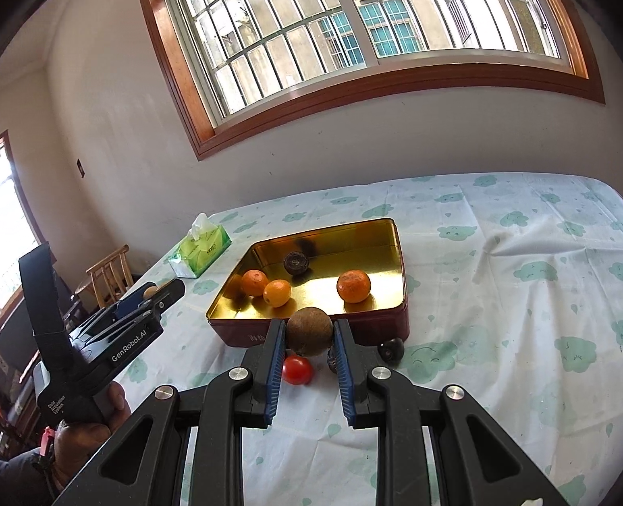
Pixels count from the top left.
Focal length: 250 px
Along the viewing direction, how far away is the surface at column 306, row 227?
It's 52.3 centimeters away.
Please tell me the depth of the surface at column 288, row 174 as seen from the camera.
About 83.9 centimeters from the camera.
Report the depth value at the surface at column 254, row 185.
Roughly 92.6 centimeters from the viewpoint.
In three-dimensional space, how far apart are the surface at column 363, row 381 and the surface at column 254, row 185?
approx 93.7 centimeters
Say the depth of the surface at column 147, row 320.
I'd estimate 14.3 centimeters.
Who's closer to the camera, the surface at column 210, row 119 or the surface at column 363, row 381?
The surface at column 363, row 381 is nearer the lens.
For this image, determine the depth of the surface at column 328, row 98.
I'd estimate 62.0 centimeters.
